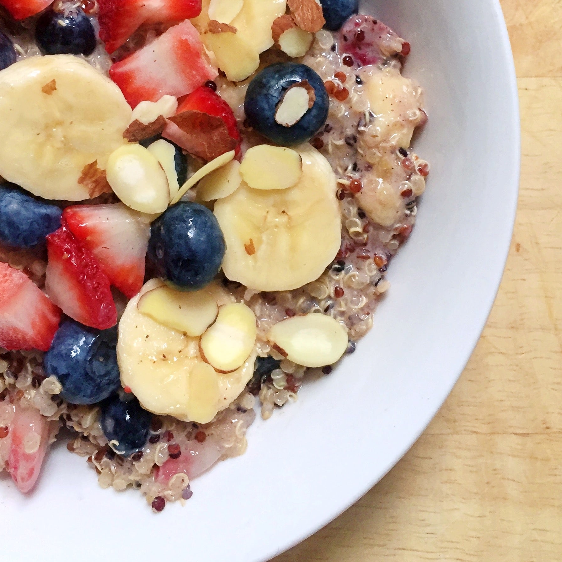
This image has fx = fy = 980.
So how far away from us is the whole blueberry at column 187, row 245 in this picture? 18.3 centimetres
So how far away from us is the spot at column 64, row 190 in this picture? 19.2 centimetres
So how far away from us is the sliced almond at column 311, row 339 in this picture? 19.8 centimetres
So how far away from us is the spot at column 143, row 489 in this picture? 19.8 centimetres
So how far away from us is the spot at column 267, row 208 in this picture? 19.5 centimetres
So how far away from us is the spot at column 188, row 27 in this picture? 19.1 centimetres
